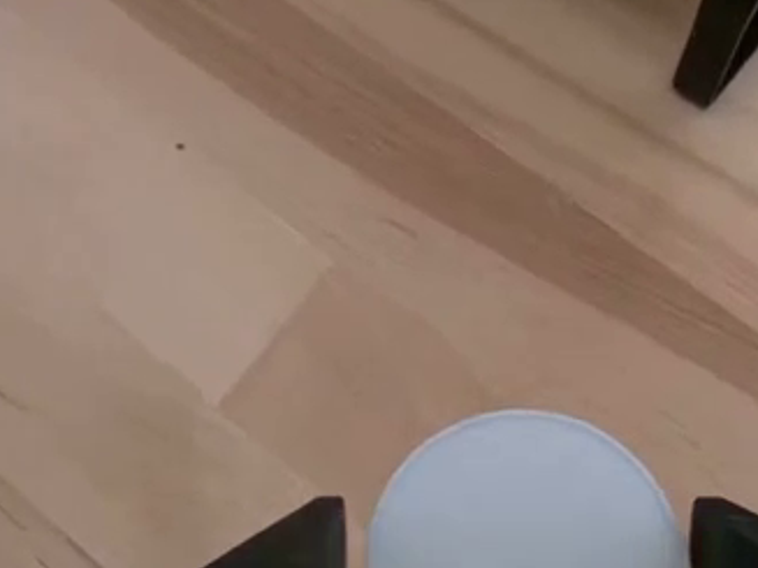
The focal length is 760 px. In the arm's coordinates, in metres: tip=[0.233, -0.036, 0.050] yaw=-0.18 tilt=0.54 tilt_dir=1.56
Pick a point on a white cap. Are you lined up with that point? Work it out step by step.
White cap: pixel (525, 543)
Going straight down, the gripper lands at: (529, 524)
Error right in the image ≈ -0.001 m
Error up in the image ≈ -0.002 m
Image right, in the arm's axes = (cos(yaw), sin(yaw)) = (cos(-0.18), sin(-0.18)) = (0.984, -0.179)
Image up, in the arm's axes = (-sin(yaw), cos(yaw)) = (0.179, 0.984)
Move = error right · image right + error up · image up = -0.001 · (0.984, -0.179) + (-0.002) · (0.179, 0.984) = (-0.001, -0.002) m
Goal = tip + move = (0.233, -0.036) + (-0.001, -0.002) = (0.232, -0.038) m
Length of the move = √((-0.001)² + (-0.002)²) = 0.002 m
Lined up (within 0.02 m)? 0.002 < 0.02, so yes
